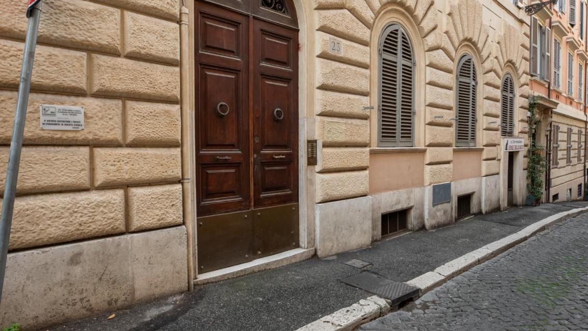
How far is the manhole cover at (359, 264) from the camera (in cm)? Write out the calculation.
Edge pixels: (346, 261), (368, 266)
Actual size ≈ 32.1 cm
Size in pixels = √((368 − 346)² + (266 − 261)²) = 23 px
Focal length ≈ 400 px
Distance = focal length × actual size ÷ size in pixels = 400 × 32.1 ÷ 23 = 558.3 cm
